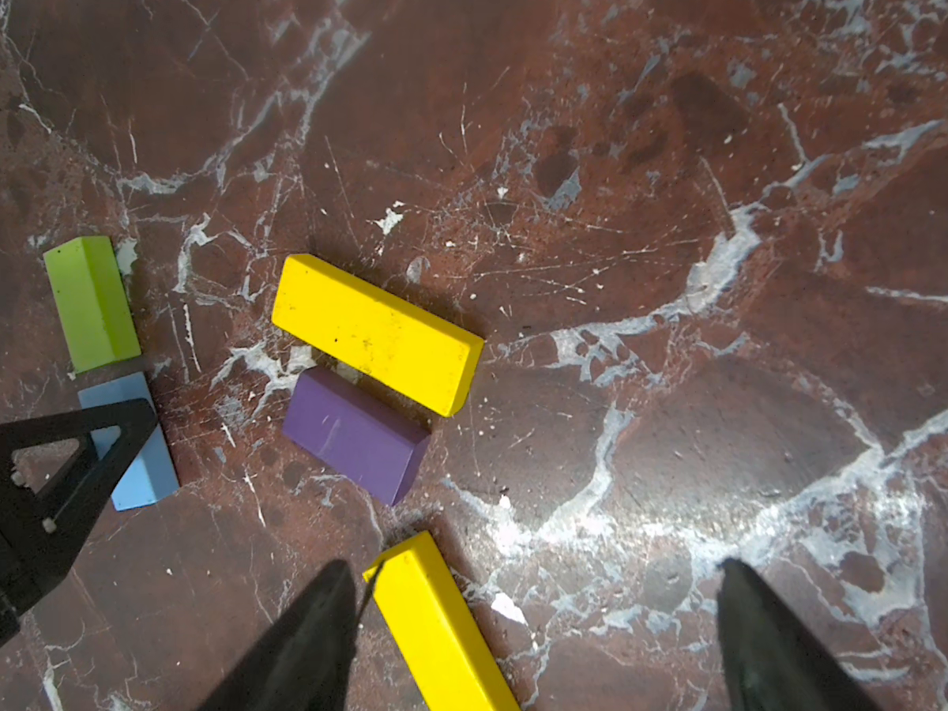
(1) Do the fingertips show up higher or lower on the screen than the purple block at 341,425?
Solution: Lower
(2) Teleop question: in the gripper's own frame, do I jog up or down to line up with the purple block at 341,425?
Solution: Down
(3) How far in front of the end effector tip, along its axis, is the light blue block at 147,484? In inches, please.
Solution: 5.0 inches
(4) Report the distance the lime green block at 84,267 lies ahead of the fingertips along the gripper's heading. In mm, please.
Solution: 173 millimeters
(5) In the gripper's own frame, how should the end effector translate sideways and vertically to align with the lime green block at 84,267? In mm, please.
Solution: Left: 225 millimeters / down: 26 millimeters
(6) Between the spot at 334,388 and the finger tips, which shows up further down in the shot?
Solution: The finger tips
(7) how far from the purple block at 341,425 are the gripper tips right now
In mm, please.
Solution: 155 millimeters
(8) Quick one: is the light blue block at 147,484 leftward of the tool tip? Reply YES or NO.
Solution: YES
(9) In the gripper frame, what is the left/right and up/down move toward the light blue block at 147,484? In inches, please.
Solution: Left: 7.6 inches / down: 4.5 inches
